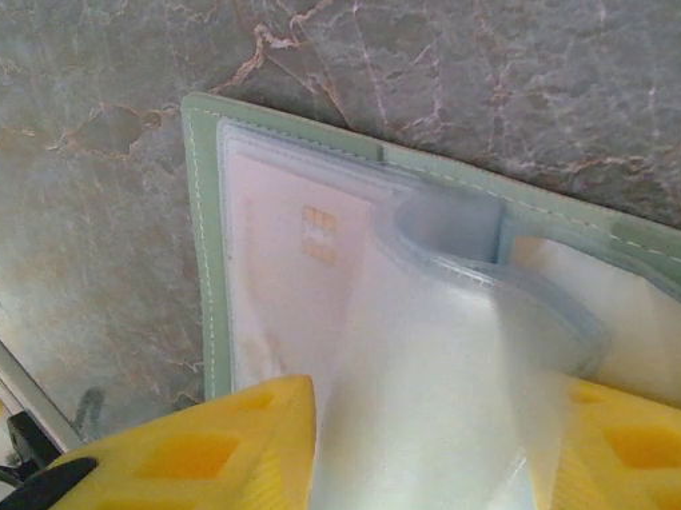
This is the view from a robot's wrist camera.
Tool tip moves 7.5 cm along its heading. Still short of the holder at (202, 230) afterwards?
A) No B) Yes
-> A)
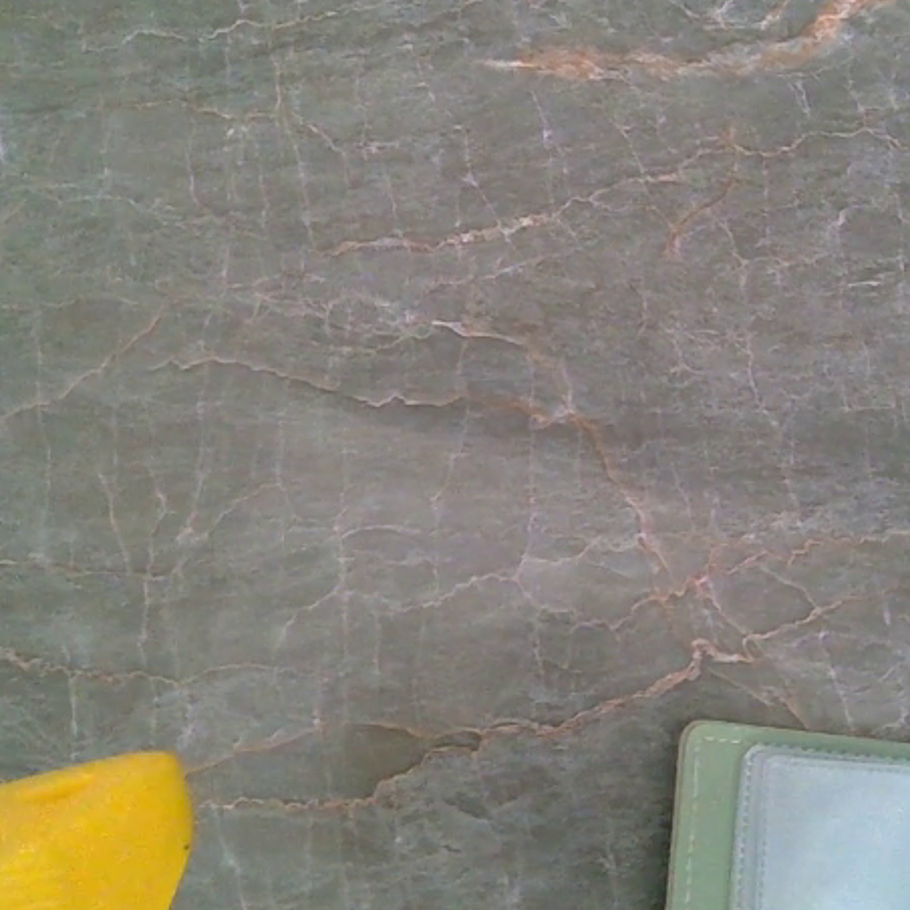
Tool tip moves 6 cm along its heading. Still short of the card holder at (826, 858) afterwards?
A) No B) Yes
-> A)
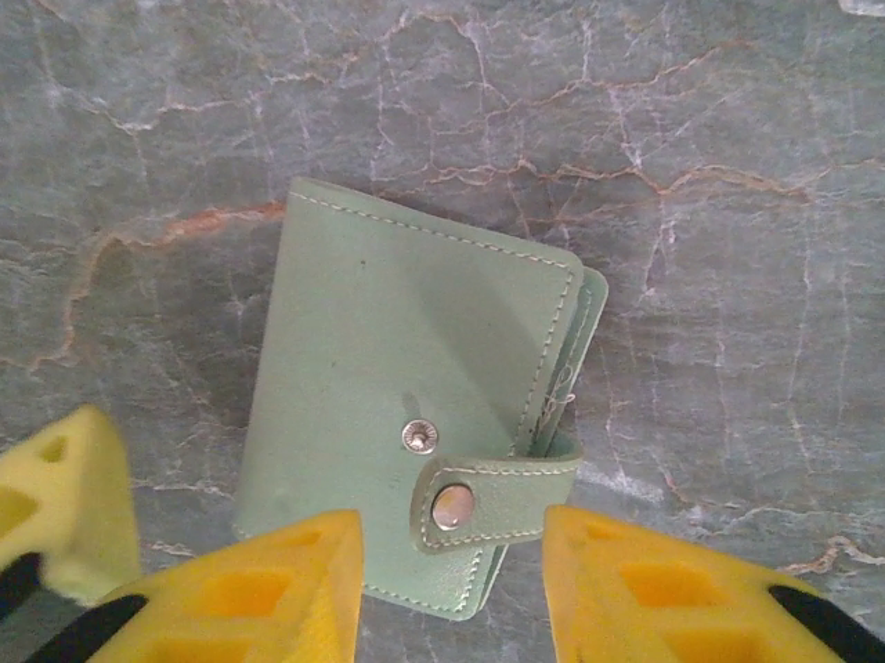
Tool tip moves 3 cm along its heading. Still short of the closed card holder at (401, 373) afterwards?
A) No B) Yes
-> B)
